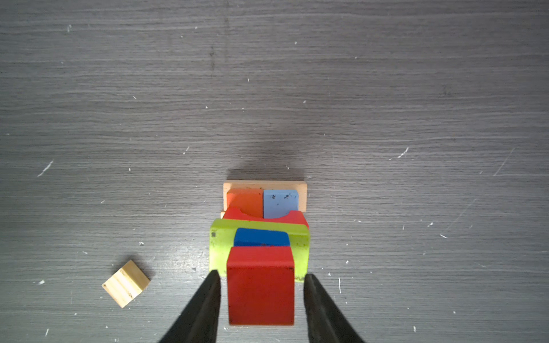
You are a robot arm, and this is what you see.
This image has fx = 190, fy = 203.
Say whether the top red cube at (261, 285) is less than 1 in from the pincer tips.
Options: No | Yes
Yes
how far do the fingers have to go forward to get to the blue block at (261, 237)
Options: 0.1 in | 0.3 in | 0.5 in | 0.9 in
0.9 in
